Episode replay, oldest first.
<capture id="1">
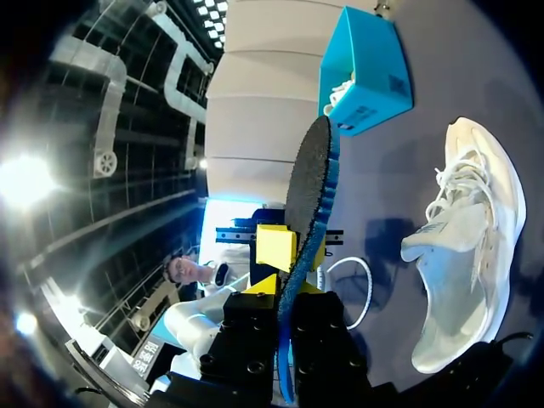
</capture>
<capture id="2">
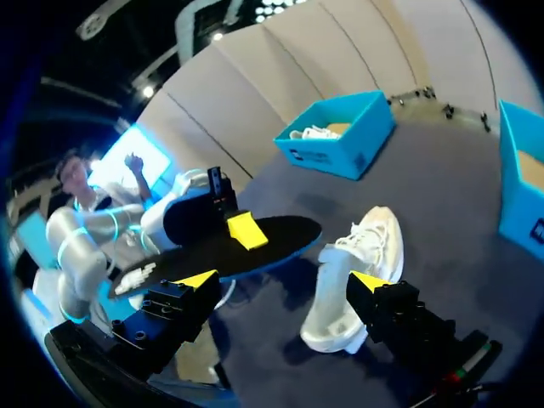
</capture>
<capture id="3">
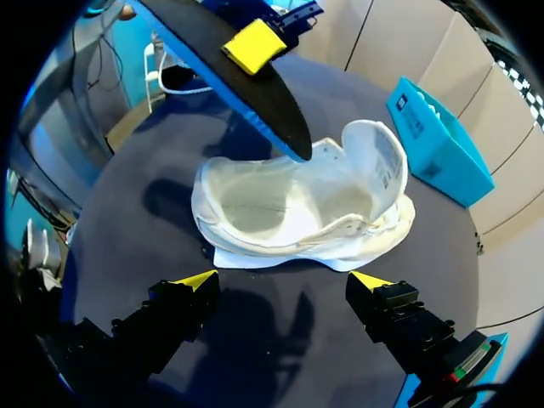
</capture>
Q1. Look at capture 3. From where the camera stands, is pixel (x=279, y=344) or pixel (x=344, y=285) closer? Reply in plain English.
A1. The nearer to the camera, of pixel (x=279, y=344) and pixel (x=344, y=285), is pixel (x=279, y=344).

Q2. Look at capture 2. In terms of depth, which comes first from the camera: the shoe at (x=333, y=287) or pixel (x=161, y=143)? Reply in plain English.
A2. Of the shoe at (x=333, y=287) and pixel (x=161, y=143), the one in front from the camera's view is the shoe at (x=333, y=287).

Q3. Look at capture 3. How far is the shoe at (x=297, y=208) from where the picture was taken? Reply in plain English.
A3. Measured from the camera, the shoe at (x=297, y=208) is 0.19 m away.

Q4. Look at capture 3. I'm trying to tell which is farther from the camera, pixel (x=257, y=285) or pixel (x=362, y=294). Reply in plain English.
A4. Between pixel (x=257, y=285) and pixel (x=362, y=294), the object deeper in the scene is pixel (x=257, y=285).

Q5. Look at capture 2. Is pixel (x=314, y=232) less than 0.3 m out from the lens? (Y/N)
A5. Y

